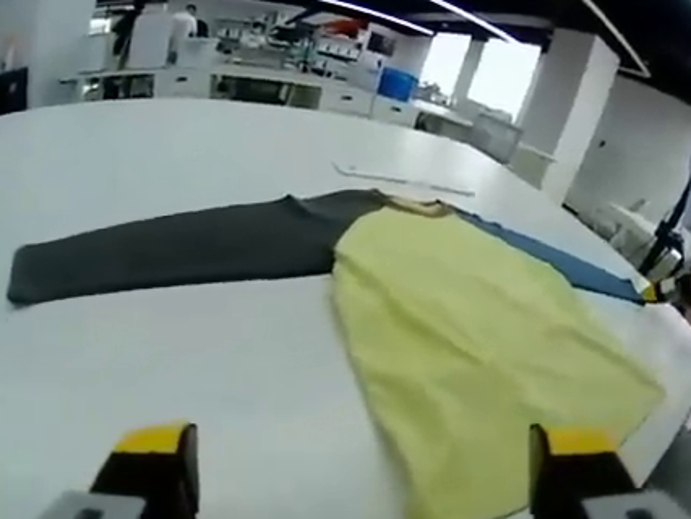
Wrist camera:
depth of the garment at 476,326 29.0 centimetres
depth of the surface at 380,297 29.2 centimetres
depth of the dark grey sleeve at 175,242 29.7 centimetres
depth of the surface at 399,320 27.3 centimetres
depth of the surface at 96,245 26.5 centimetres
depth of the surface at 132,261 26.1 centimetres
